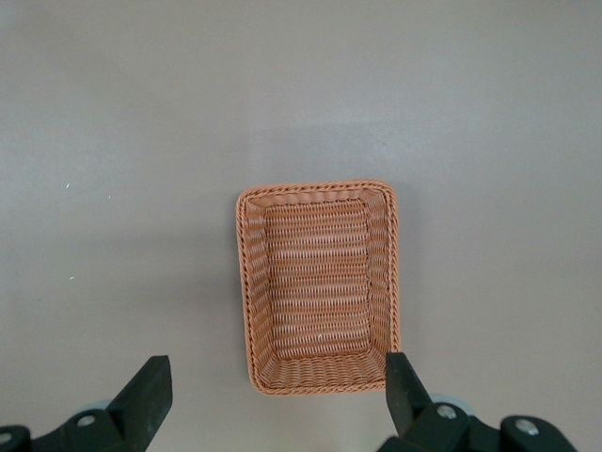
Comparing the surface at (53, 383) with the surface at (391, 365), the object at greater depth is the surface at (53, 383).
The camera sees the brown basket at (320, 282) at a depth of 61.9 centimeters.
The direct distance between the brown basket at (320, 282) and the surface at (475, 394) works out to 34.7 centimeters.
The distance between the lens and the surface at (457, 15) is 55.9 centimeters.
The camera is separated from the surface at (267, 195) by 56.7 centimeters.
The depth of the surface at (50, 401) is 65.6 centimeters.
Measured from the camera, the surface at (524, 193) is 59.5 centimeters away.
